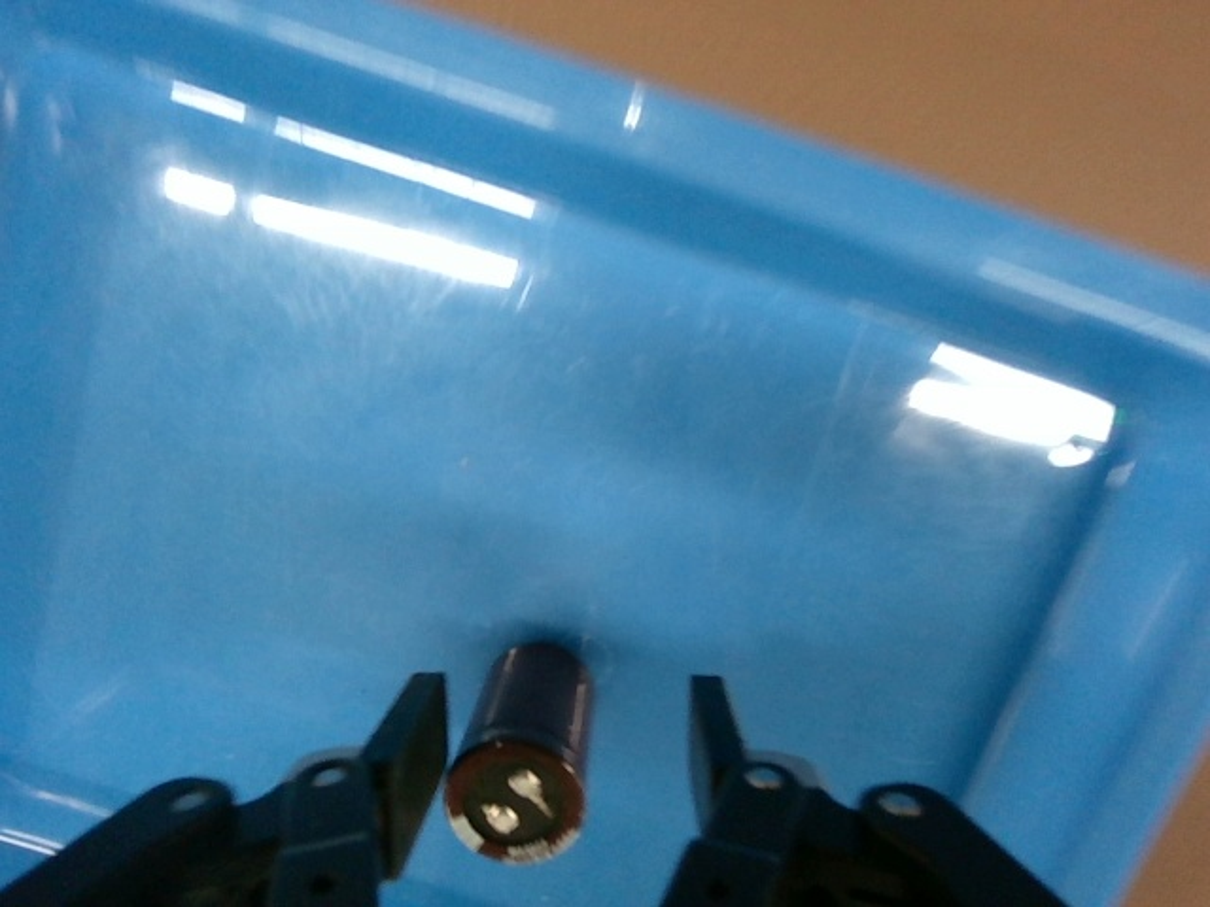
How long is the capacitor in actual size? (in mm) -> Approximately 51mm
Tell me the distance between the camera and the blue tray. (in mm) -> Approximately 180mm
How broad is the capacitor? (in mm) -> Approximately 27mm
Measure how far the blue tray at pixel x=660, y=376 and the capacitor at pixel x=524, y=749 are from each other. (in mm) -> Approximately 90mm
